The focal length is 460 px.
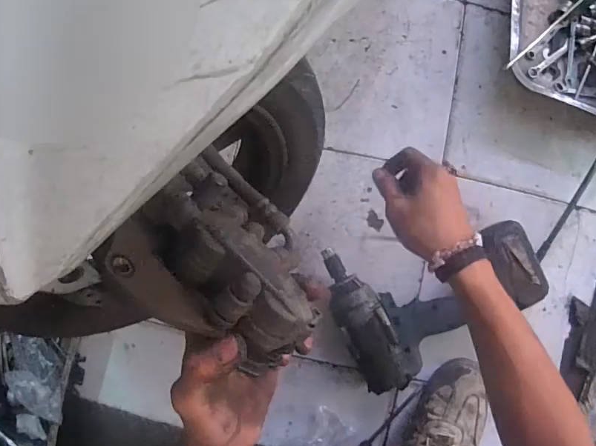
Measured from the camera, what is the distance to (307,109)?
1.386 feet

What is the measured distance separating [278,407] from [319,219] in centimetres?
27.9

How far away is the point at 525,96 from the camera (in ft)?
2.050

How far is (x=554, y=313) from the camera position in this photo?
0.587 m

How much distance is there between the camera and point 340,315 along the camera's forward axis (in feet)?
1.865

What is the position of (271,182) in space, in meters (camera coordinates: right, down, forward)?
(-0.030, -0.045, 0.509)

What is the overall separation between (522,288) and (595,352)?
0.202 meters

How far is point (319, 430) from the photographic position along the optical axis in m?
0.591

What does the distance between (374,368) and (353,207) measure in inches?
8.82

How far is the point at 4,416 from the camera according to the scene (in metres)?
0.652

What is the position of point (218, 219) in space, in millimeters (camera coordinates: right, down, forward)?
(-46, -2, 265)

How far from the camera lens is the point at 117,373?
671 millimetres

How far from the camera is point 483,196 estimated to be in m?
0.619

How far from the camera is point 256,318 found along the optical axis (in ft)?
0.808

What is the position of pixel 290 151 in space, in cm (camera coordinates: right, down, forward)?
(-0.8, -7.5, 47.1)
